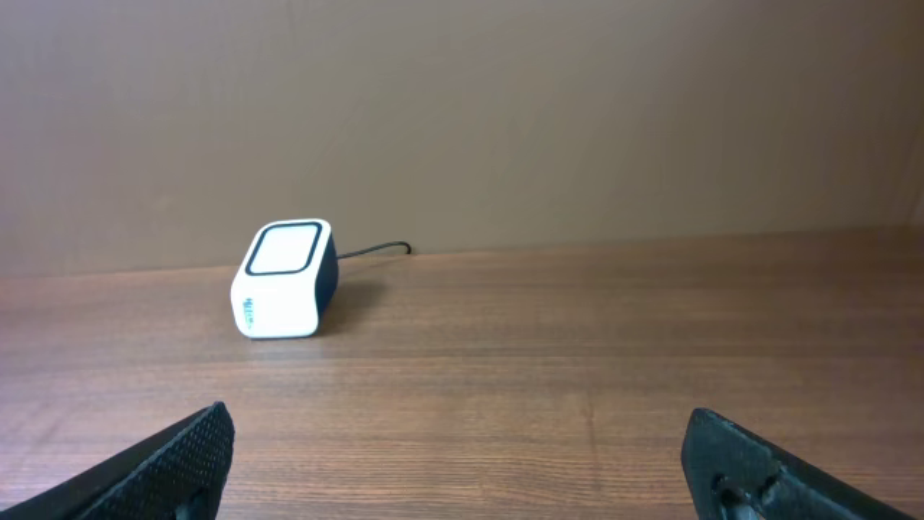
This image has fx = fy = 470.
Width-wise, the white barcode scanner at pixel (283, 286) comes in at 4.2 inches.
